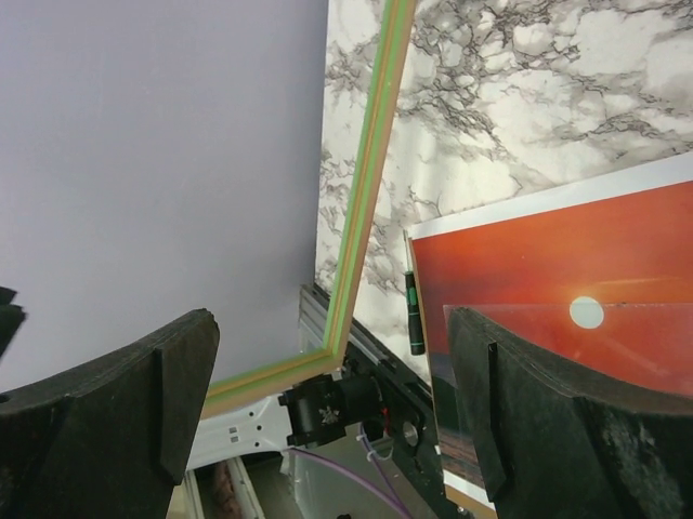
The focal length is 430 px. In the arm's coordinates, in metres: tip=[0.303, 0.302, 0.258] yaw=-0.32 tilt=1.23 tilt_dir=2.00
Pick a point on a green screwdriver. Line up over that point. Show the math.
Green screwdriver: at (417, 345)
Spot straight below the gripper: (680, 270)
Gap right in the picture ≈ -0.253 m
Gap up in the picture ≈ -0.113 m
Picture right, in the arm's axes = (cos(yaw), sin(yaw)) = (cos(-0.32), sin(-0.32)) = (0.949, -0.315)
Picture up, in the arm's axes = (-sin(yaw), cos(yaw)) = (0.315, 0.949)
Move = gap right · picture right + gap up · picture up = -0.253 · (0.949, -0.315) + (-0.113) · (0.315, 0.949) = (-0.276, -0.028) m
Target = tip + move = (0.303, 0.302) + (-0.276, -0.028) = (0.027, 0.274) m
Distance to move = √((-0.276)² + (-0.028)²) = 0.277 m
Lined up already (within 0.02 m)? 0.277 ≥ 0.02, so no
